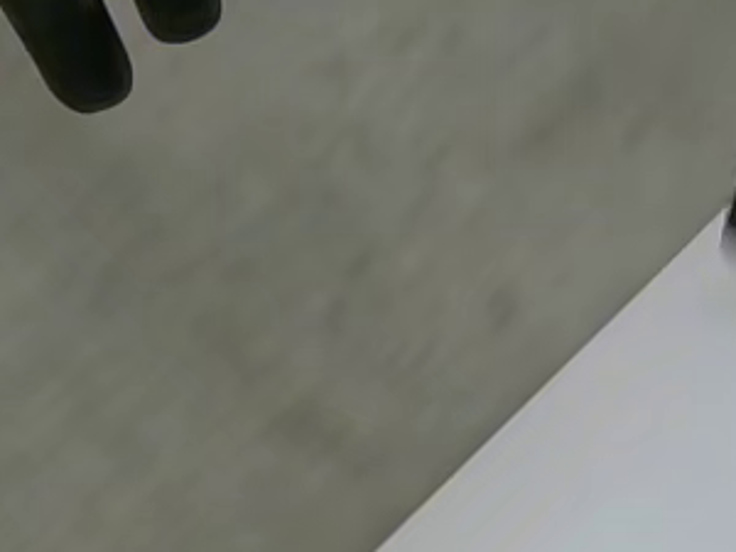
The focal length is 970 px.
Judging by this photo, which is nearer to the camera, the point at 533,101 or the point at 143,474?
the point at 143,474

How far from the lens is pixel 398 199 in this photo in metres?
0.726

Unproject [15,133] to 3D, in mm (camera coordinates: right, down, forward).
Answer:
(-220, -89, 628)

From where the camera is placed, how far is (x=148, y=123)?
66.1 cm

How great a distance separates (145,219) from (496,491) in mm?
294

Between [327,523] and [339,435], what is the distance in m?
0.062

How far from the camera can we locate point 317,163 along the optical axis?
705 mm

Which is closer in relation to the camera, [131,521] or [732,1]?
[131,521]

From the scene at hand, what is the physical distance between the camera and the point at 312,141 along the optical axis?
0.705m

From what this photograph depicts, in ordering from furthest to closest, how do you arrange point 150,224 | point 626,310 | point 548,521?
point 626,310 > point 150,224 > point 548,521

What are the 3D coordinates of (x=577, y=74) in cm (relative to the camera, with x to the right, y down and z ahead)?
(17.7, -17.0, 80.2)

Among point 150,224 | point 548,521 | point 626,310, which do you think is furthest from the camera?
point 626,310

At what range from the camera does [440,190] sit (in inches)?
29.19

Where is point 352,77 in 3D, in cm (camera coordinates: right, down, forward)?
(-1.1, -14.7, 72.2)

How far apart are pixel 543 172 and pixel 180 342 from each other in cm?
32.2

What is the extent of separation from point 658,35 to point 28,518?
2.088ft

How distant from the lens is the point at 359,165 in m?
0.717

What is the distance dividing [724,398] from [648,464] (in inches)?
2.37

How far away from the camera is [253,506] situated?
662 millimetres

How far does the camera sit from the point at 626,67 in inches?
32.48

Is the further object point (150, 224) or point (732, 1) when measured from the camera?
point (732, 1)

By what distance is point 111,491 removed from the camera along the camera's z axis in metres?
0.628

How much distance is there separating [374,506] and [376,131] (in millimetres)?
276
